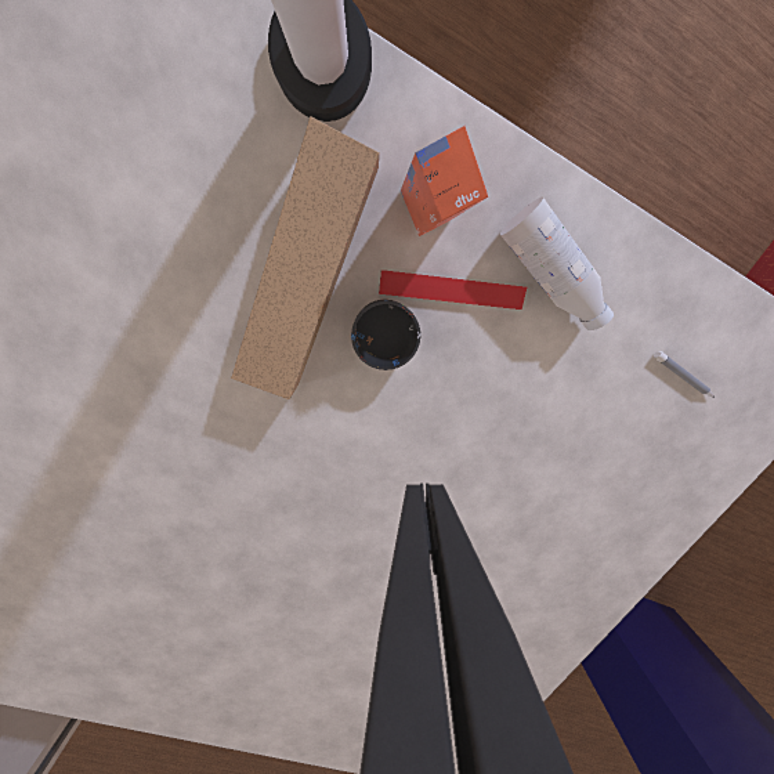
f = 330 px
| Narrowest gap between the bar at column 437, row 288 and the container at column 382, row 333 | 0.5 centimetres |
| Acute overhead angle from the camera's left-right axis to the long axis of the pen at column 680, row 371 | 32° |
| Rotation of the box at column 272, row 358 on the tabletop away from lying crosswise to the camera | 66° |
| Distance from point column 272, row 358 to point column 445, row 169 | 23.0 centimetres |
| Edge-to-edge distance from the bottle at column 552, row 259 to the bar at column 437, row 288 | 1.2 centimetres |
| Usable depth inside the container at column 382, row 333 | 3.5 centimetres |
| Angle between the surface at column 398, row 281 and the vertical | 90° |
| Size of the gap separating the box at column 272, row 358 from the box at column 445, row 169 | 2.8 centimetres |
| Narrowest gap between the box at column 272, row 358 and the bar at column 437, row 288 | 4.1 centimetres |
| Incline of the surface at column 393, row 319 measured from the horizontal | 0° |
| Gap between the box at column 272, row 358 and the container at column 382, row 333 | 3.4 centimetres |
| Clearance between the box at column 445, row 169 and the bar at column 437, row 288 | 3.8 centimetres |
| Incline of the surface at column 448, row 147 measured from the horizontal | 0° |
